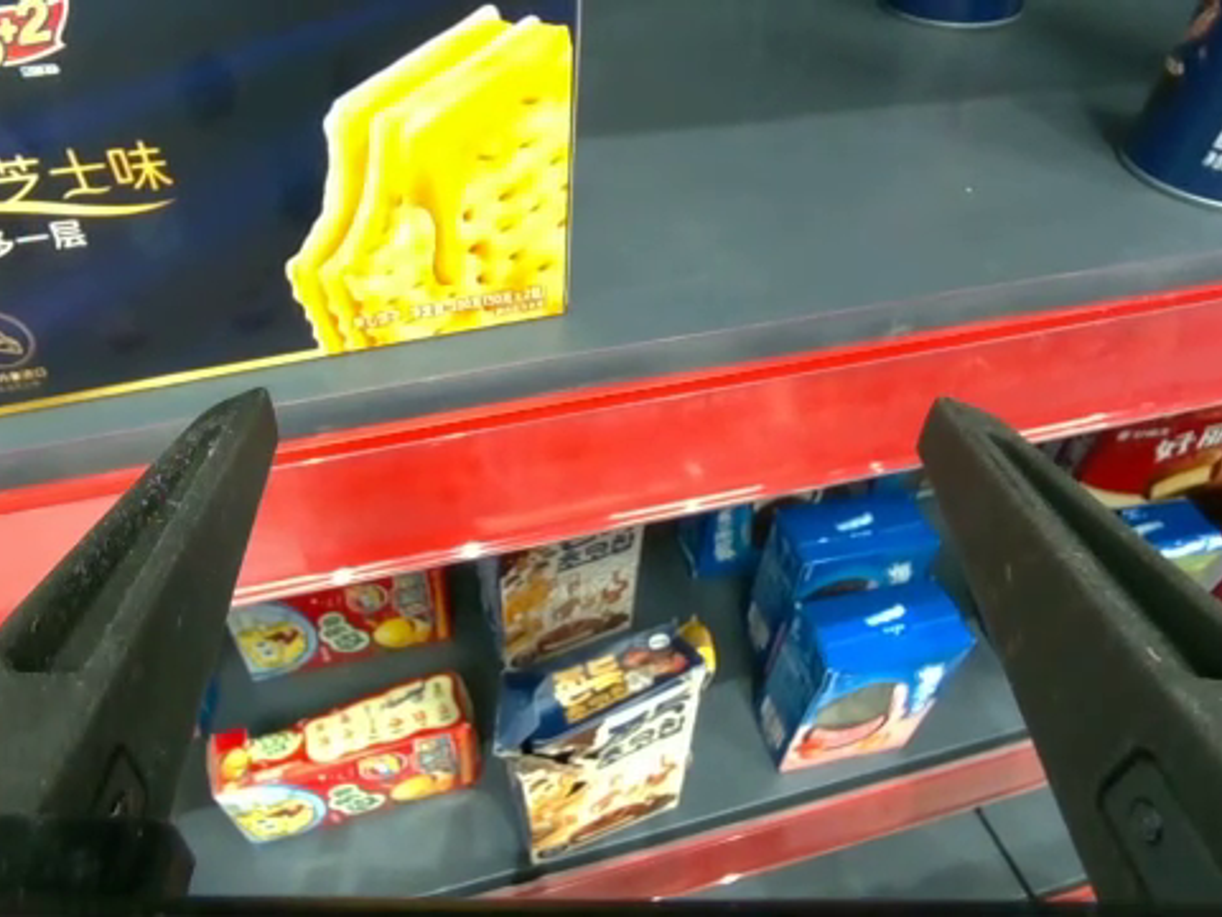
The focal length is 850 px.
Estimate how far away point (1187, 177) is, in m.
0.272
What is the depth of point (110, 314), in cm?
19.2
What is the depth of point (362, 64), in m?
0.171
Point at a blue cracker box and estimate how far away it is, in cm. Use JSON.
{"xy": [874, 645], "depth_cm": 48.9}
